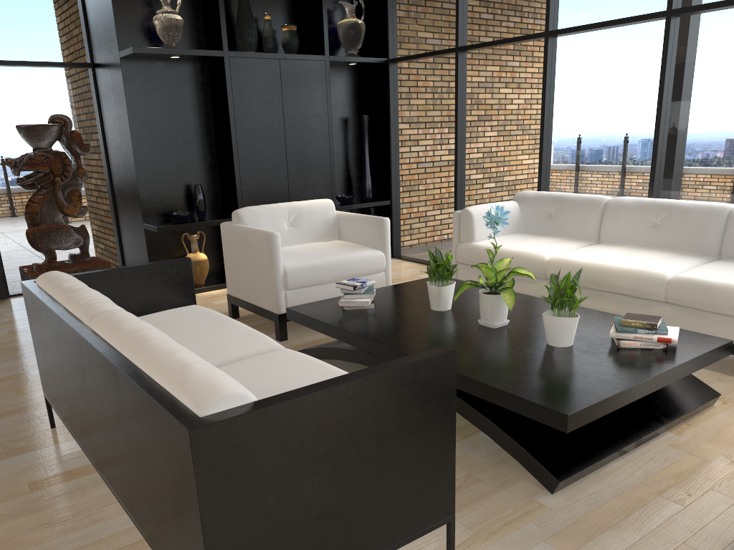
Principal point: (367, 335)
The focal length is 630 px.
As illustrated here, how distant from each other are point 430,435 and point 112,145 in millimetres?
5233

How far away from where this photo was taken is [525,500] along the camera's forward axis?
2.40m

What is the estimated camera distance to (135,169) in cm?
554

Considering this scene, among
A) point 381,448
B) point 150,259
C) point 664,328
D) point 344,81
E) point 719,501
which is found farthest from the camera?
point 344,81

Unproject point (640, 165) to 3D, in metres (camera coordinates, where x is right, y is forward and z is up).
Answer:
(1.99, 4.60, 1.24)

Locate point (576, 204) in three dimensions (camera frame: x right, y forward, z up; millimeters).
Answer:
(1551, 4682, 971)

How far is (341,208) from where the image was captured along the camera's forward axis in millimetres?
6505

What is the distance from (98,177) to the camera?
617 centimetres

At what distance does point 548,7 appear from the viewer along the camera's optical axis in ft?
16.0

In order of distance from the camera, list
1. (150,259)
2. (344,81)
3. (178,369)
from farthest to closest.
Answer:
1. (344,81)
2. (150,259)
3. (178,369)

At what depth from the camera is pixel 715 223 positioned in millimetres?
3913

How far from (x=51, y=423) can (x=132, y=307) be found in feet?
2.27

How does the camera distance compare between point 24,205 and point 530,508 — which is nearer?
point 530,508

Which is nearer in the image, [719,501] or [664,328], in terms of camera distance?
[719,501]

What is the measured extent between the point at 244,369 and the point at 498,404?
102 cm

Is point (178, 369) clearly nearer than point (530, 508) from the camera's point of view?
Yes

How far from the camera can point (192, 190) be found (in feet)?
19.3

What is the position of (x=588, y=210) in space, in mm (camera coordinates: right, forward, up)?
(1612, 4598, 912)

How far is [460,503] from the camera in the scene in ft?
7.85

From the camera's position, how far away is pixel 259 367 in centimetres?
241

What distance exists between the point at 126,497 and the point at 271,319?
7.94 ft

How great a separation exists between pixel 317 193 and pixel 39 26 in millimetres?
2834

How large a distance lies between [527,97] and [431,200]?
1.49 m
